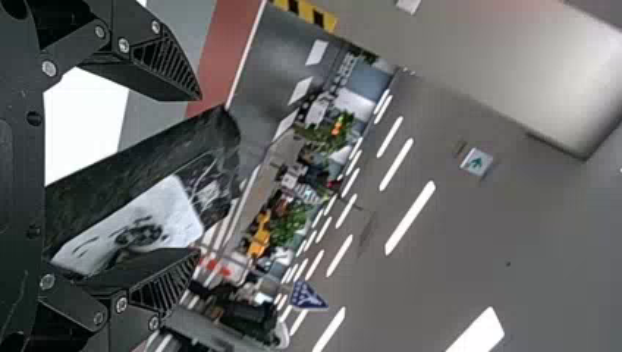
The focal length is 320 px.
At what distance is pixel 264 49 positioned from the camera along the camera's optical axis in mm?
3714

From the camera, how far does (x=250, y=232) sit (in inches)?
366.88

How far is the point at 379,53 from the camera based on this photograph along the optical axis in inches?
80.72

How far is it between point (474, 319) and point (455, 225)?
1.102m

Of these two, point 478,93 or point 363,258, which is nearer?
point 478,93

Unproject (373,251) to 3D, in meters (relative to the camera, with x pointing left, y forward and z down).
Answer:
(-1.062, 5.442, 1.318)

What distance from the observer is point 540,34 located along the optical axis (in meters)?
1.867

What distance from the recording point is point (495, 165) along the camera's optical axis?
308.1cm

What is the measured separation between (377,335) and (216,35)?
11.913 ft

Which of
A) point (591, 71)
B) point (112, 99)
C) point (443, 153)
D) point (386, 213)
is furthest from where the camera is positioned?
point (386, 213)

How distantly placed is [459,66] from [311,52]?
496.9cm

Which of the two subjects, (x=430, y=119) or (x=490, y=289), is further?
(x=430, y=119)

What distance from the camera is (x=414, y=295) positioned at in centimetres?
340.1

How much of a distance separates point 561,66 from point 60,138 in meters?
2.446

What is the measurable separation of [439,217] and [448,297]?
1.126m

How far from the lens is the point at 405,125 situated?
778.4 centimetres

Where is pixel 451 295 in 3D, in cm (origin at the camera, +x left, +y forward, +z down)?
(-123.3, 278.6, 106.8)

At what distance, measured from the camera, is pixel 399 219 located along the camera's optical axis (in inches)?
195.54

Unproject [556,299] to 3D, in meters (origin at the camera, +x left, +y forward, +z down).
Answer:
(-1.404, 1.799, 0.718)

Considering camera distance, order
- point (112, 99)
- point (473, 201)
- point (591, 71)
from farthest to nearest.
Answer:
point (473, 201), point (591, 71), point (112, 99)

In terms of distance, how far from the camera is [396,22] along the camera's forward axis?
197.9 centimetres

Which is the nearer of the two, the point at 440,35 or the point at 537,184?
the point at 440,35

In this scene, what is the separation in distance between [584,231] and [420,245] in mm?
2097
